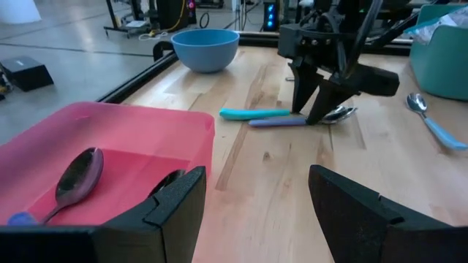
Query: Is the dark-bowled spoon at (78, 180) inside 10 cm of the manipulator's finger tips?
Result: No
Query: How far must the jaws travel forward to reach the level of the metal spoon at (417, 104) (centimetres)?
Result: 29 cm forward.
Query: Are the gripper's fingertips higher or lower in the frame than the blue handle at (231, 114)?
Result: The gripper's fingertips are lower in the frame.
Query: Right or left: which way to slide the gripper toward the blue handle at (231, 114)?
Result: Easy: left.
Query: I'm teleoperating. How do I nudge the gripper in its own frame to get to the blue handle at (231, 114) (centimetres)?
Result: Shift 2 cm to the left, 4 cm down and 26 cm forward.
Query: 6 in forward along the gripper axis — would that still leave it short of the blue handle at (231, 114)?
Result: Yes
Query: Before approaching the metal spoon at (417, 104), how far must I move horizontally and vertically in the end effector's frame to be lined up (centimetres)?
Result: The alignment correction needed for the metal spoon at (417, 104) in the gripper frame is 29 cm to the right and 3 cm down.
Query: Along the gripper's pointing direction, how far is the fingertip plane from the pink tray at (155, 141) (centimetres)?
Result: Approx. 18 cm.
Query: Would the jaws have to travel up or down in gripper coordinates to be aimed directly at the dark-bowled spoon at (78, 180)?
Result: Shift down.
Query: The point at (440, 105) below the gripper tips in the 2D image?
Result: No.
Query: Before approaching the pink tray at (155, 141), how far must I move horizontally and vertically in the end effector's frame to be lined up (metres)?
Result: The alignment correction needed for the pink tray at (155, 141) in the gripper's own frame is 0.11 m to the left and 0.05 m down.
